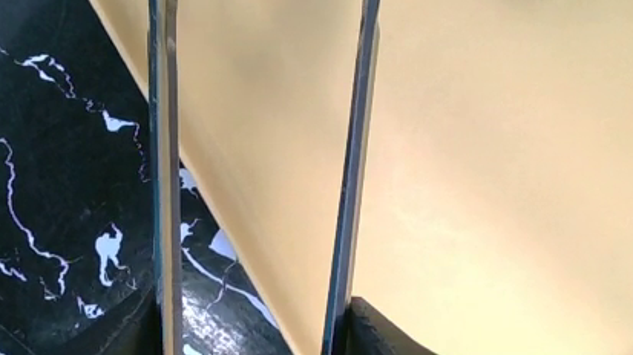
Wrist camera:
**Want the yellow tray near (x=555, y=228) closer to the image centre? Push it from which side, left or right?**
right

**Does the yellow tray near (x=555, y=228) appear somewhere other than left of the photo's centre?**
yes

